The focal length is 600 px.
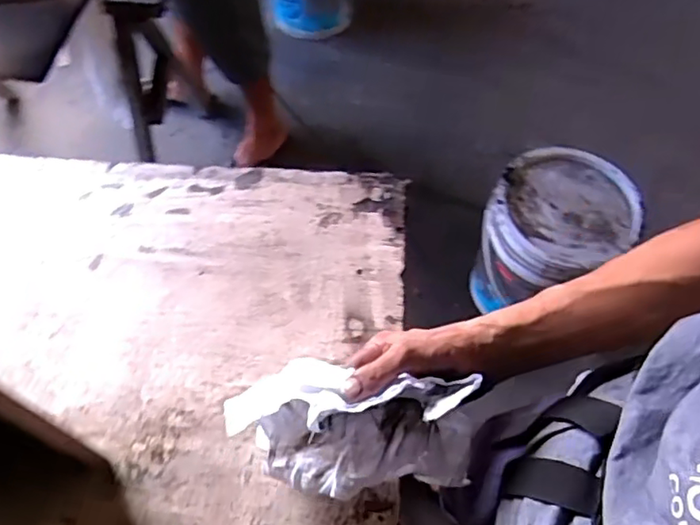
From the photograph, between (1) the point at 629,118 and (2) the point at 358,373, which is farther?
(1) the point at 629,118

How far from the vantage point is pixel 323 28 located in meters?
2.12

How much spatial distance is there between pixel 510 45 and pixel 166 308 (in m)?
1.91

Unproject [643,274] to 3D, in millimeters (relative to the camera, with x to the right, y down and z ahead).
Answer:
(219, 9, 443)

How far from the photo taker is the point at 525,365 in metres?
0.48

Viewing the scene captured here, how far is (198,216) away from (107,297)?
5.17 inches

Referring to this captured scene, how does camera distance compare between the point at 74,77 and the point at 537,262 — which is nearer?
the point at 537,262

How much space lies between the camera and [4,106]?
1.84 meters

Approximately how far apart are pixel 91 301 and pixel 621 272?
512 mm

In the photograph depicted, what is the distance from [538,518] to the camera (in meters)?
0.42

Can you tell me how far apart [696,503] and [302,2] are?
6.618 ft

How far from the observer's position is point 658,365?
38.4 cm

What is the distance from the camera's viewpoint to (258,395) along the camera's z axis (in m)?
0.50

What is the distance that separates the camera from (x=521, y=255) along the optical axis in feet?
4.05

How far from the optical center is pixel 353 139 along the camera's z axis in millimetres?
1982

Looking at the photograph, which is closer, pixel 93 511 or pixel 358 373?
pixel 358 373

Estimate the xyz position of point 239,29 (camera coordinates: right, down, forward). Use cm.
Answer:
(-24.5, -51.6, 132.3)

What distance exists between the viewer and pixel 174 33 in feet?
4.45

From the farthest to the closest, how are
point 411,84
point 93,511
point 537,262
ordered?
point 411,84 > point 537,262 > point 93,511

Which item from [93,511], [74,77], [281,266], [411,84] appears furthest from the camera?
[411,84]

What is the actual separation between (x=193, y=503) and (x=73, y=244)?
0.31m

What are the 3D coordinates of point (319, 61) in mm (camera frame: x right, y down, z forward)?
(-100, -649, 1924)
